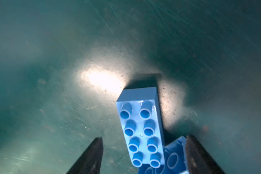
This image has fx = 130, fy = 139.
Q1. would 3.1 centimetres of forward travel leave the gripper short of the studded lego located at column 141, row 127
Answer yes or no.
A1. no

